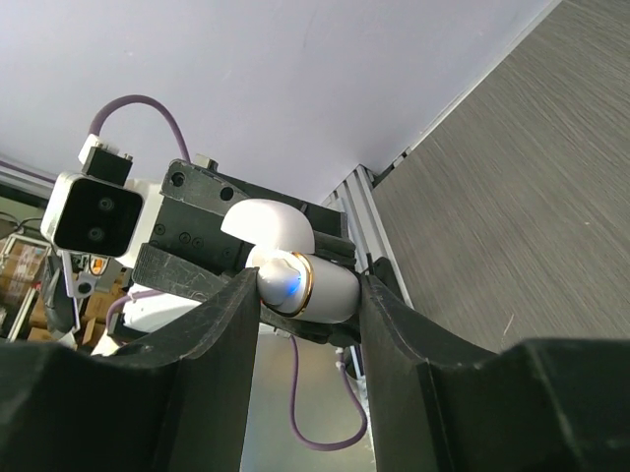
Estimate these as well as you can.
Please tell me the depth of the spot at (600, 351) as seen from the camera. Report lengths in metres. Round it. Just the number.
Answer:
0.03
How far is the spot at (81, 303) from where the picture was taken? Report lengths in metres. Round it. Just the number.
Answer:
0.61
Could you estimate how far the spot at (586, 84) is from the camera? Report lengths in metres. Round it. Just the number.
Answer:
0.41
which of the spot at (76, 225) and the spot at (348, 271) does the camera see from farther away
Answer:
spot at (76, 225)
depth of the spot at (176, 250)
Report lengths in metres. Round it. Just the number.
Answer:
0.22
The spot at (154, 121) is how far from the camera? Report lengths in metres. Round it. Just the number.
Answer:
0.58
